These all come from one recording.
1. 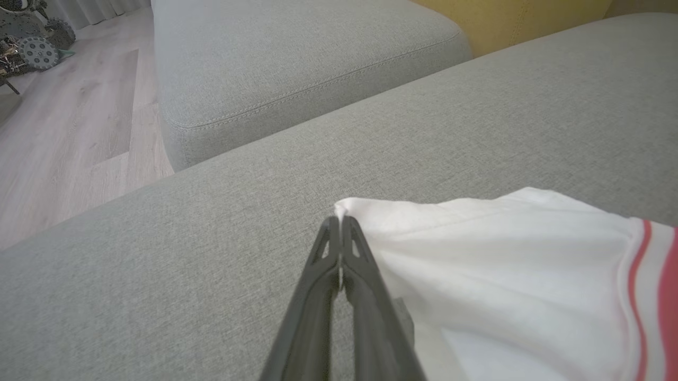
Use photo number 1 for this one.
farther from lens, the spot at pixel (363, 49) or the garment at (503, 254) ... The spot at pixel (363, 49)
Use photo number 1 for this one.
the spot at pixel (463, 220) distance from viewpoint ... 13.9 centimeters
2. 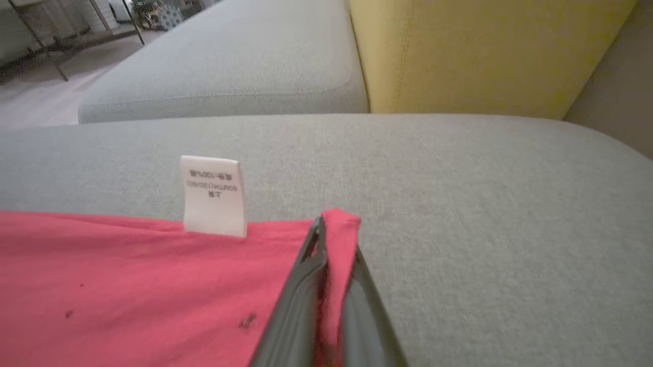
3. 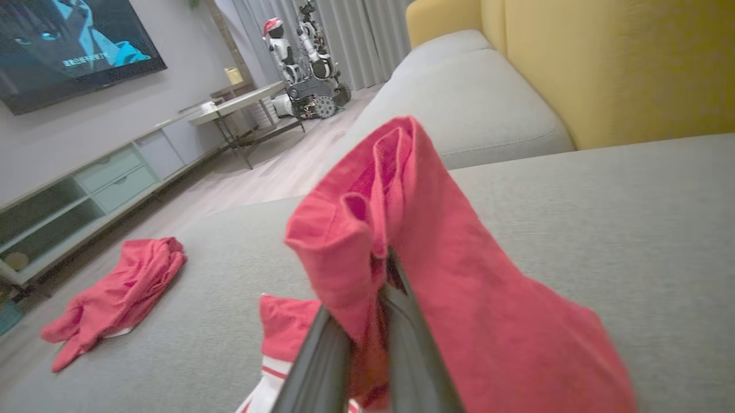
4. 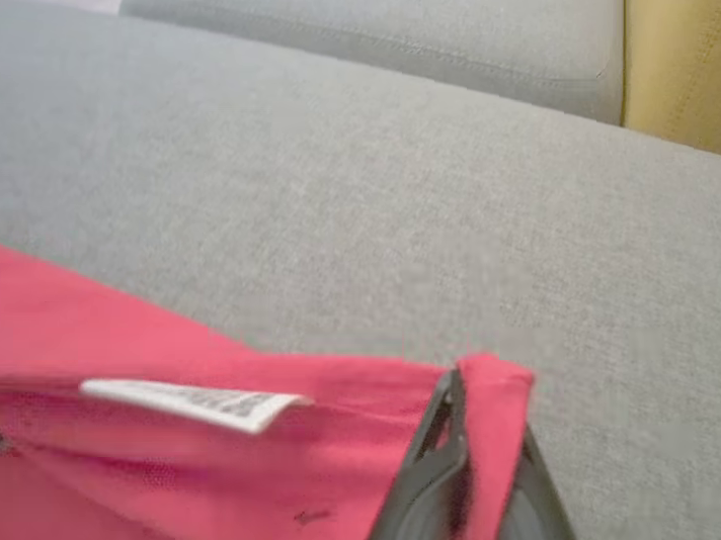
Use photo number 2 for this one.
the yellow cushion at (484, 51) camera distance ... 32.0 centimeters
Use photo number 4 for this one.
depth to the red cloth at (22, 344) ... 16.4 centimeters
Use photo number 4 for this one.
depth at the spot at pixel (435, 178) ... 25.2 centimeters
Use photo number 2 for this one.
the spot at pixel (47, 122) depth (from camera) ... 112.7 centimeters
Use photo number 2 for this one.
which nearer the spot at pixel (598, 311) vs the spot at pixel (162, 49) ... The spot at pixel (598, 311)
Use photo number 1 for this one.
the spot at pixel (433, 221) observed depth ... 14.0 centimeters
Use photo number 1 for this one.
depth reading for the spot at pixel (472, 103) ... 23.1 centimeters
